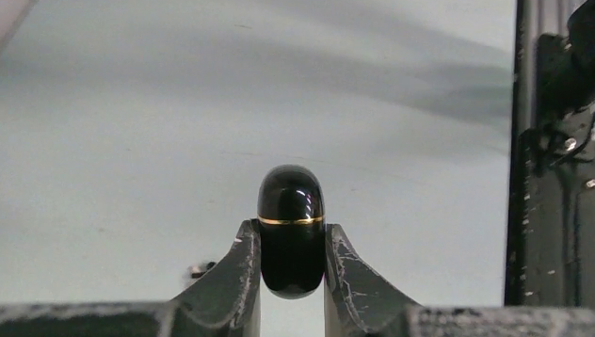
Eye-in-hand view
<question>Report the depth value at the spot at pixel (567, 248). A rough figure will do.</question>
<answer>It's roughly 46 centimeters from the lens.</answer>
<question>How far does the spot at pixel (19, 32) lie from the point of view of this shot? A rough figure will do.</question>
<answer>Estimated at 59 centimeters.</answer>
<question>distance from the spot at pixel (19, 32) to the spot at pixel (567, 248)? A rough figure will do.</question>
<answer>roughly 78 centimeters</answer>
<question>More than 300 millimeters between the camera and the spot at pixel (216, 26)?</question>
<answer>yes</answer>
